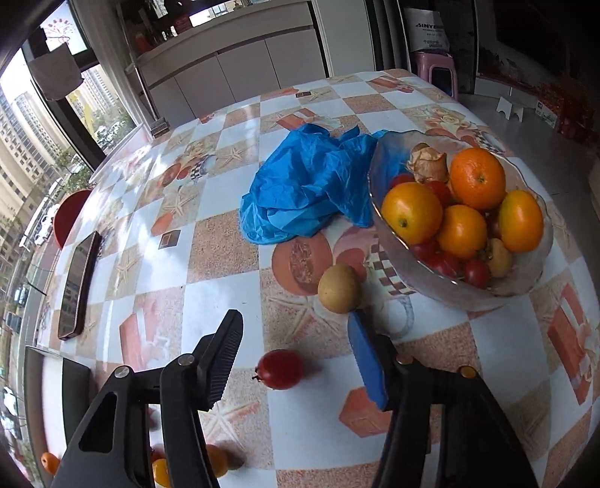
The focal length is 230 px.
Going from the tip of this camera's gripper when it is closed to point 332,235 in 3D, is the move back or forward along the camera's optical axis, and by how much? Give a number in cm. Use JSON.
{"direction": "forward", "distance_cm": 3.3}

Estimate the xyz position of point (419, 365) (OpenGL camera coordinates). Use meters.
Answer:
(0.045, -0.039, -0.067)

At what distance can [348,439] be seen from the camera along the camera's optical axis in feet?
0.302

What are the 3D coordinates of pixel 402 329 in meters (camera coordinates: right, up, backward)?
(0.062, -0.042, -0.117)

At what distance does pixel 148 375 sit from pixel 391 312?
5.02 inches

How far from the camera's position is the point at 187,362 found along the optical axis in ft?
0.233

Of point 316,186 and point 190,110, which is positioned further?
point 190,110

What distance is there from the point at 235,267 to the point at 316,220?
0.223ft

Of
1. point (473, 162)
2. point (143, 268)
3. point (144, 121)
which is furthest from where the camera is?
point (144, 121)

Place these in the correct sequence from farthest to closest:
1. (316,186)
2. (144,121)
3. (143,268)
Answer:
(144,121) > (143,268) > (316,186)

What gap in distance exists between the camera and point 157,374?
68 millimetres

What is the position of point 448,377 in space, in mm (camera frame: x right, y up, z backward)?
(56, -44, -62)

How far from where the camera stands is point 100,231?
0.266 m

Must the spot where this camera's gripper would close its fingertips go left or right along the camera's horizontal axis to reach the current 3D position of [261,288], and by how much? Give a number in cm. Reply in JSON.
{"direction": "left", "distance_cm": 2.3}

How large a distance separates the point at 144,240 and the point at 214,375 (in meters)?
0.206

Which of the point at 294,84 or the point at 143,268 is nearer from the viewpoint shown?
the point at 143,268

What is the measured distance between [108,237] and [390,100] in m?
0.448

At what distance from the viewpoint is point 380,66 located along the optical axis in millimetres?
906

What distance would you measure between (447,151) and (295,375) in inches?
6.75

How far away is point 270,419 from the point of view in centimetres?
10.7

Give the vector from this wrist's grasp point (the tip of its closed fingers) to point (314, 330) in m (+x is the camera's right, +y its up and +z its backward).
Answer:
(0.010, -0.007, -0.001)

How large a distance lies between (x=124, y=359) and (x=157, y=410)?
0.192ft

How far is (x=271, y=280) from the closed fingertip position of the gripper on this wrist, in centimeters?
3.6

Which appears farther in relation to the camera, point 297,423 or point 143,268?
point 143,268

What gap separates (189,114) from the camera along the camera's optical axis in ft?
3.818

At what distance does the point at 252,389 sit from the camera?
119 mm

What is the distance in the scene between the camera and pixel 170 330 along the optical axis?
15.1 centimetres
